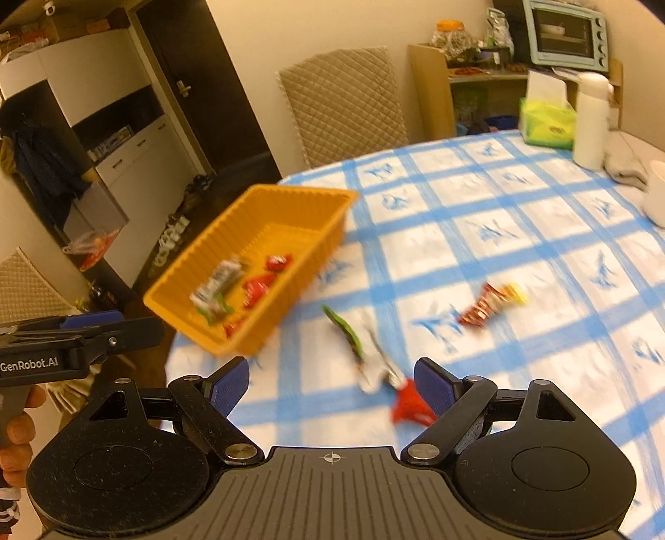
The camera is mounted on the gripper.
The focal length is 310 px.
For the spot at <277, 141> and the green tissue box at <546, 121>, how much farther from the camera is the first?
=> Along the optical axis, the spot at <277, 141> is offset behind the green tissue box at <546, 121> by 90.5 centimetres.
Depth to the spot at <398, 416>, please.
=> Measured from the camera, the spot at <398, 416> is 24.6 centimetres away.
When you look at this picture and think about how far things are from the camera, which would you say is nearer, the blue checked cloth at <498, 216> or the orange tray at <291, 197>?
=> Between the orange tray at <291, 197> and the blue checked cloth at <498, 216>, the nearer to the camera turns out to be the blue checked cloth.
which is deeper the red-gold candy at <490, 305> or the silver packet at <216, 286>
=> Depth comparison of the red-gold candy at <490, 305> and the silver packet at <216, 286>: the farther is the silver packet.
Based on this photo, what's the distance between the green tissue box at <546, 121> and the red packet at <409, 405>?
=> The direct distance between the green tissue box at <546, 121> and the red packet at <409, 405> works out to 59.7 centimetres.
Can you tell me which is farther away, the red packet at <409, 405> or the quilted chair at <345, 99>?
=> Of the red packet at <409, 405> and the quilted chair at <345, 99>, the more remote from the camera is the quilted chair.
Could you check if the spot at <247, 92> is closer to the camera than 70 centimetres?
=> no
